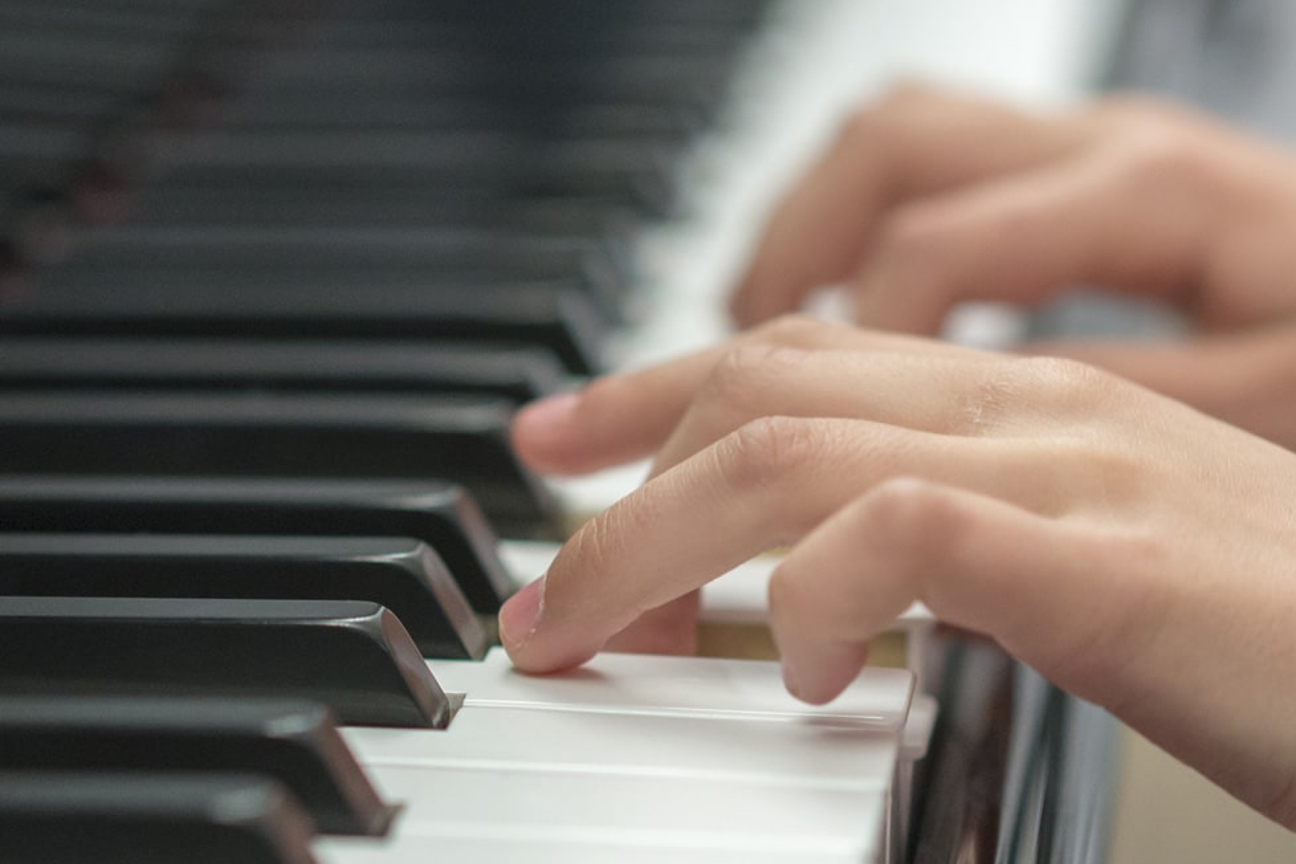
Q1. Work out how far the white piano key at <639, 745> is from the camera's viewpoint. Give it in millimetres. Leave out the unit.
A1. 254

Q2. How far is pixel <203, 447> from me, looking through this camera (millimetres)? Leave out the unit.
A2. 311

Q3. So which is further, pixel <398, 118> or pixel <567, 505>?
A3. pixel <398, 118>

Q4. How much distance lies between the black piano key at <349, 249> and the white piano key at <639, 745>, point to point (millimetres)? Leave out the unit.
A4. 145

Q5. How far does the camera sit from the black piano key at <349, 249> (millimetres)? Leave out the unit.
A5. 375

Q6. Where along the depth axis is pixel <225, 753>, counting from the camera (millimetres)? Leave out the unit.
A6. 238

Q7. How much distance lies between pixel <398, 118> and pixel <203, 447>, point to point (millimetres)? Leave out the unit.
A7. 127

